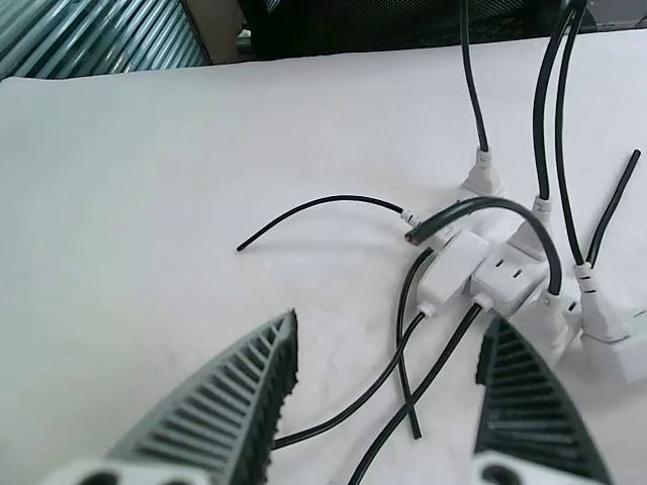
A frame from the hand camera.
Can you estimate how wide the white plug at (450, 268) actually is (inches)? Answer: 0.8 in
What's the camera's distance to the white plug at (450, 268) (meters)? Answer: 0.240 m
